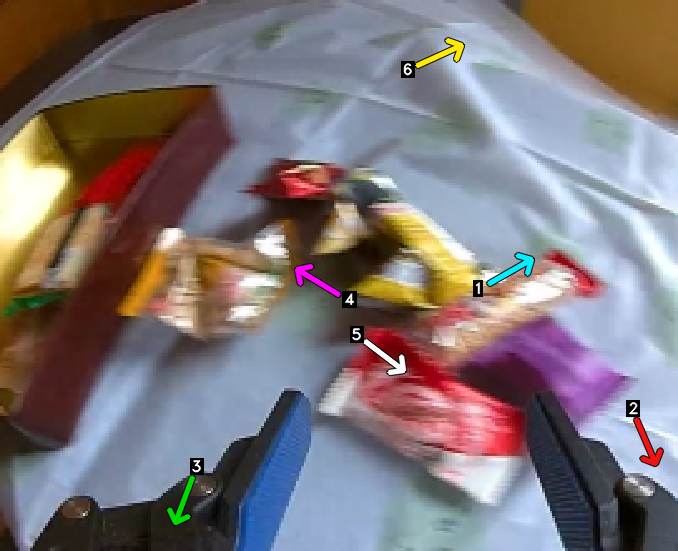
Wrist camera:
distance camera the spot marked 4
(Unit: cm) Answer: About 26.2 centimeters.
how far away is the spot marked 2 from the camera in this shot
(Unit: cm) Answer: About 16.7 centimeters.
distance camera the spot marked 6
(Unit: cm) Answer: About 40.1 centimeters.
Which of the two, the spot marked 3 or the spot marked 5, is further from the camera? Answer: The spot marked 5.
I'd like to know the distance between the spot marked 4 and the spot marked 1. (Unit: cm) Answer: About 14.1 centimeters.
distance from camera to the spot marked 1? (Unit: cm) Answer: About 24.8 centimeters.
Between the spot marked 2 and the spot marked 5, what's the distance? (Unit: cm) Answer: About 14.1 centimeters.
